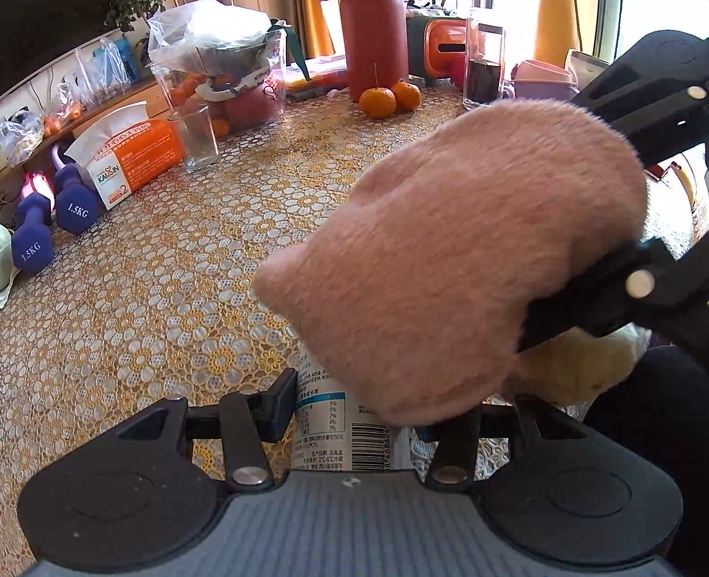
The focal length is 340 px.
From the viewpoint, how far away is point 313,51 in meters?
1.259

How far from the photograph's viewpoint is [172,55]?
12.48 inches

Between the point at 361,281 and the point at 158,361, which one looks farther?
the point at 158,361

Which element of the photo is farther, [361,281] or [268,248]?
[268,248]

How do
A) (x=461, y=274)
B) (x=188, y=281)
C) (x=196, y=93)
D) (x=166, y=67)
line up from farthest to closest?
(x=196, y=93) > (x=166, y=67) > (x=188, y=281) > (x=461, y=274)

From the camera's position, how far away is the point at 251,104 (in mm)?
425

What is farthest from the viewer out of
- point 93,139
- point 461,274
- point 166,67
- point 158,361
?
point 166,67

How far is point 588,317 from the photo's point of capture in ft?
0.222

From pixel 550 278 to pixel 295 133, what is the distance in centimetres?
43.4

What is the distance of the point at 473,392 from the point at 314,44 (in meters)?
1.632

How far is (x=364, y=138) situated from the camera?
397 millimetres

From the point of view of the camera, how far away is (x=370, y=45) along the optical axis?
409mm

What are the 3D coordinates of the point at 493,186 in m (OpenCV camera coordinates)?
(0.028, -0.020, 0.061)

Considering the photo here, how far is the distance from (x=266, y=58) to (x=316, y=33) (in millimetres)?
1140

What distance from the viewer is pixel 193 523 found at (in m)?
0.043

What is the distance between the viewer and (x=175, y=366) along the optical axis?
198mm

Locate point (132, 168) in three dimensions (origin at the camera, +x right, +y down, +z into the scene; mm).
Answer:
(-278, -152, 343)

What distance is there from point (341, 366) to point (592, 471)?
0.066 metres

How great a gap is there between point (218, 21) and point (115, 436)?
19.18 inches

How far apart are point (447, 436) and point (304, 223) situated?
239 mm

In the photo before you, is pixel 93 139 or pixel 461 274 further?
pixel 93 139

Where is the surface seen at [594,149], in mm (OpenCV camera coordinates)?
(51, -30, 55)

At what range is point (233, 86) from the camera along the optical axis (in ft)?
1.314
